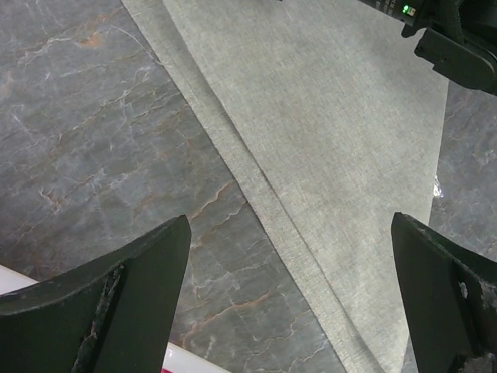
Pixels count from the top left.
end effector approach distance the cloth at column 316, row 103 (cm)	21.2
TCP lateral offset to the cloth at column 316, row 103 (cm; use signs: + is right)	2.3
